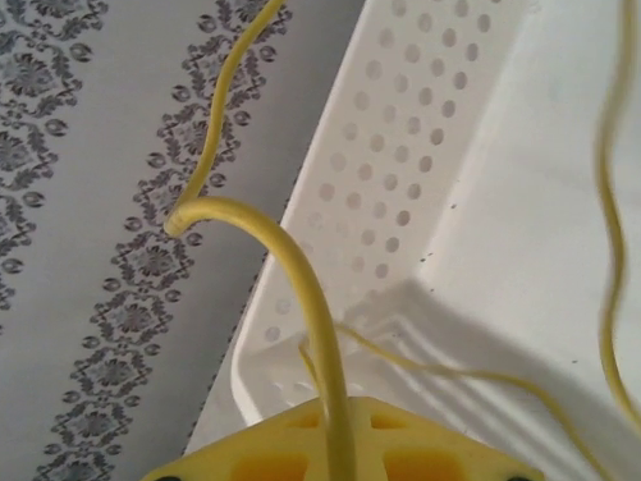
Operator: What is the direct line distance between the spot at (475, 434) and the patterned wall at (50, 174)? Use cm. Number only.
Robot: 35.9
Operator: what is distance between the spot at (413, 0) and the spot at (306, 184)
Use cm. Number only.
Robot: 9.6
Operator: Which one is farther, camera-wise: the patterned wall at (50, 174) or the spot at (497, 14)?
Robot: patterned wall at (50, 174)
